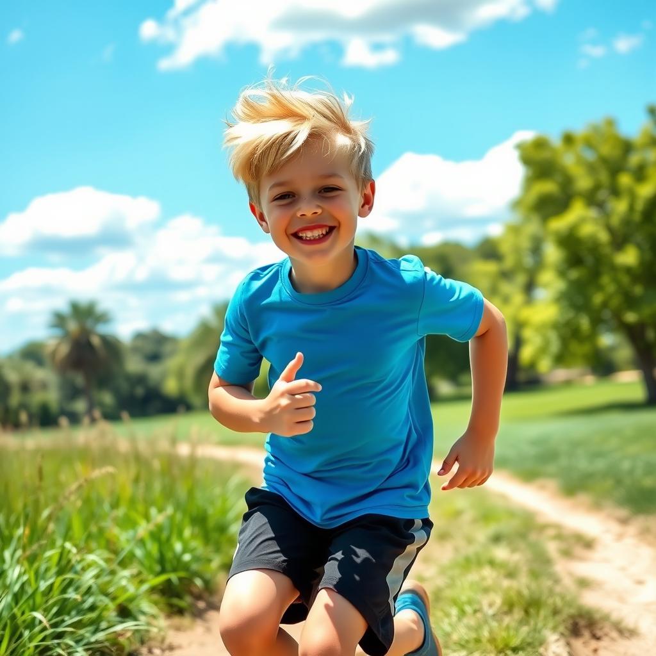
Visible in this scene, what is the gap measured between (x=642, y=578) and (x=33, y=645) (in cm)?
397

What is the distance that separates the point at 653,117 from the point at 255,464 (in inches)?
763

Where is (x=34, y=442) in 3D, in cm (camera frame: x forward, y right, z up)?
(627, -237, -92)

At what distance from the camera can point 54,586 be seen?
336 cm

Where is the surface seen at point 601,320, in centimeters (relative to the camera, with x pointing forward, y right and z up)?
(2488, 875, 24)

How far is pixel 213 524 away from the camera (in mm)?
5566

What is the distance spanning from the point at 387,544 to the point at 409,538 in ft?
0.46

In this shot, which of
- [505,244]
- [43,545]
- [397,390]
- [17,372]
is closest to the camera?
[397,390]

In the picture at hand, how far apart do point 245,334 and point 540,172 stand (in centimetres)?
2655

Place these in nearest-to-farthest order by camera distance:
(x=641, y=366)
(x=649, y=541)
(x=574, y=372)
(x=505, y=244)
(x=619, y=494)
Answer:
(x=649, y=541), (x=619, y=494), (x=641, y=366), (x=505, y=244), (x=574, y=372)

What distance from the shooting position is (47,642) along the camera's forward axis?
10.2 feet

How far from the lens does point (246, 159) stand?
2842 millimetres

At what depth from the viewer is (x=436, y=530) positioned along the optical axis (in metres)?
7.17

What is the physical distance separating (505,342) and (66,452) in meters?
5.07

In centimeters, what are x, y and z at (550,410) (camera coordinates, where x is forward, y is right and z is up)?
(3052, 875, -326)

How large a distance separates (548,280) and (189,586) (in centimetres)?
2383

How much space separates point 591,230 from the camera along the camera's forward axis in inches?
938

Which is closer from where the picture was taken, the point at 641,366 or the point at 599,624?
the point at 599,624

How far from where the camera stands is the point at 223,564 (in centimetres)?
534

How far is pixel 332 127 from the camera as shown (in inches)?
111

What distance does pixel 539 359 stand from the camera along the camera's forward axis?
88.5 feet

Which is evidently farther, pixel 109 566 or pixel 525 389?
pixel 525 389

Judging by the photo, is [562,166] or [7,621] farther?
[562,166]
